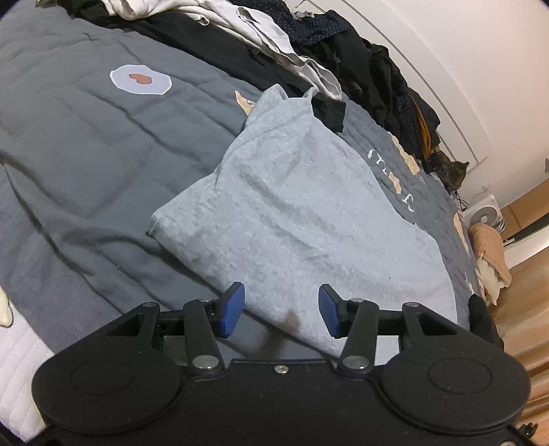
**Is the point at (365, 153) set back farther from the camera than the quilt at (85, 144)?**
yes

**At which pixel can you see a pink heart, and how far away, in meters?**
no pink heart in view

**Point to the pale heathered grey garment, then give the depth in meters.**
(291, 220), 0.25 meters

